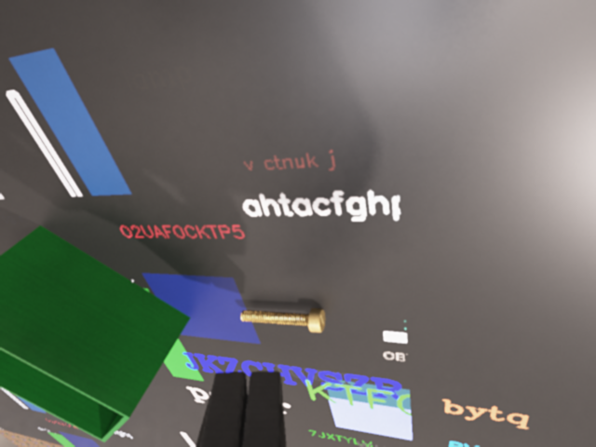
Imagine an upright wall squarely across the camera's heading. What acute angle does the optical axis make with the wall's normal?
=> Roughly 49°.
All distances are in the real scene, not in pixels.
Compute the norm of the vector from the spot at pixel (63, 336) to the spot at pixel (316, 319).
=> Roughly 8 centimetres.
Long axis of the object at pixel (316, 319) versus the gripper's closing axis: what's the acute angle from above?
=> Roughly 15°.
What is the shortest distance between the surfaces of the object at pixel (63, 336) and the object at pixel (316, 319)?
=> Roughly 3 centimetres.
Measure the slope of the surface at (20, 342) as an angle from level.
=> Roughly 90°.
